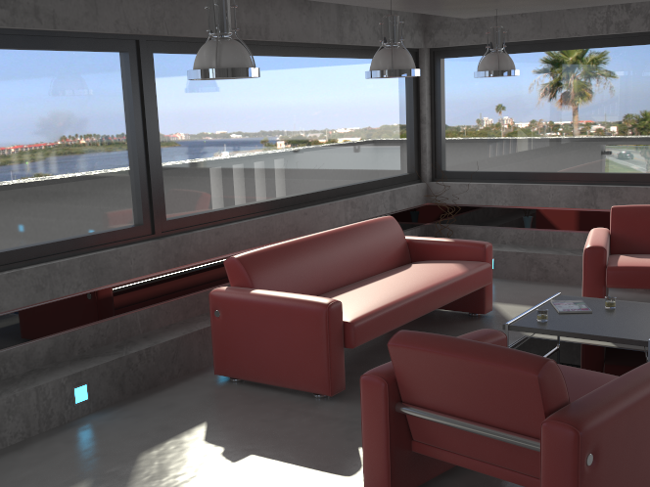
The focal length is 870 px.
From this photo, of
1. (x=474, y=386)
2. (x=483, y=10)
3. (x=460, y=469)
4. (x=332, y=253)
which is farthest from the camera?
(x=483, y=10)

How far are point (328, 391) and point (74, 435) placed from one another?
161cm

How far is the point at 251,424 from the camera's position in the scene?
532cm

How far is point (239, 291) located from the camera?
599 centimetres

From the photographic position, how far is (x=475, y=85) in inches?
381

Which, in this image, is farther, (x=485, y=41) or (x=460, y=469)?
(x=485, y=41)

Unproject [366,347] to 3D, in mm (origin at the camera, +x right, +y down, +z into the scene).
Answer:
(331, 830, 6876)

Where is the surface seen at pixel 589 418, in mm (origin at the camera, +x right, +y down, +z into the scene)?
(1055, 696, 3430)

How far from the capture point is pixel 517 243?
31.1 feet

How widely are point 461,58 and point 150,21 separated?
4.40m

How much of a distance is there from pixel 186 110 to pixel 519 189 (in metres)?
4.06

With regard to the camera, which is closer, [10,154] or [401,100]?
[10,154]

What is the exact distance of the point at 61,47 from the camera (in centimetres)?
582

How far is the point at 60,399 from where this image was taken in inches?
214

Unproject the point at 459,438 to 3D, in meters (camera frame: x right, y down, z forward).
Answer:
(0.62, 0.89, 3.94)

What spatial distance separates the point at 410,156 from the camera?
32.6 feet

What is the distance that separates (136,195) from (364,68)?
3.42 meters

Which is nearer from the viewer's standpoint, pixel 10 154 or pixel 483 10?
pixel 10 154

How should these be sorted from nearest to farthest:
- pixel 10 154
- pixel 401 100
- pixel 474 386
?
pixel 474 386, pixel 10 154, pixel 401 100

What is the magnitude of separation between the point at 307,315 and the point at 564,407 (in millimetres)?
2367

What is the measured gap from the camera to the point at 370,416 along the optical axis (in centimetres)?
412

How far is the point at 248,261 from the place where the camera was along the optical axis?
6.20m

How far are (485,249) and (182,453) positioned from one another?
141 inches
